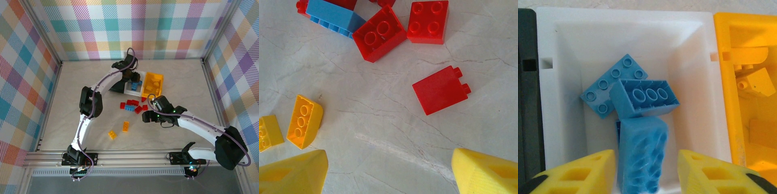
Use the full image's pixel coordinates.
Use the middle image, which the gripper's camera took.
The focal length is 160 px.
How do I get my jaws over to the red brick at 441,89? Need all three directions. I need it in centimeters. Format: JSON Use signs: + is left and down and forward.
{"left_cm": -4.6, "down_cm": -1.7, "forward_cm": 6.0}
